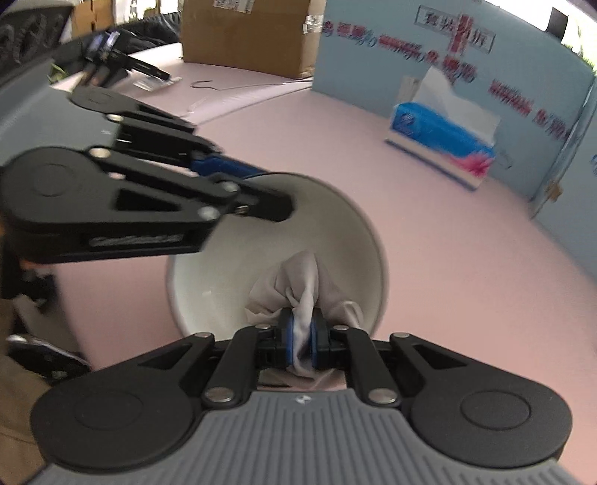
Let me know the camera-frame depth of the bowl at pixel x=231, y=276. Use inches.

5.5in

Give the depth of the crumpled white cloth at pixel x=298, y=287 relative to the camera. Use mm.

131mm

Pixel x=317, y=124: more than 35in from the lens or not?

no

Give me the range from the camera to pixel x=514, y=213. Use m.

0.321m

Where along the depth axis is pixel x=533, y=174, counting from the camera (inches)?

12.9in

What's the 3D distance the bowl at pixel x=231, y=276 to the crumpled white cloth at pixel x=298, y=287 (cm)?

3.6cm

